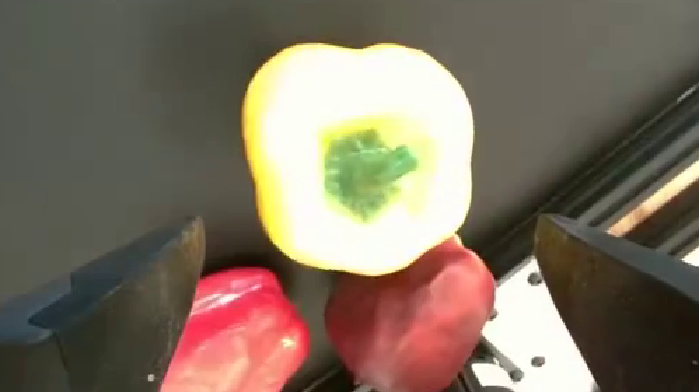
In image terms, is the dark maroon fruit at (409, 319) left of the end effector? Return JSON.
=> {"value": false}
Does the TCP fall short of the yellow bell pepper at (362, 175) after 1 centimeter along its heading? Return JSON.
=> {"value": true}
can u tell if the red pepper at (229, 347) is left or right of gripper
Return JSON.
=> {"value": "left"}
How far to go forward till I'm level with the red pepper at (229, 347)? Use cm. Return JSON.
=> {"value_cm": 5.2}
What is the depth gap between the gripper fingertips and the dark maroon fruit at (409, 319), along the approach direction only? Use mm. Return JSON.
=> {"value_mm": 57}
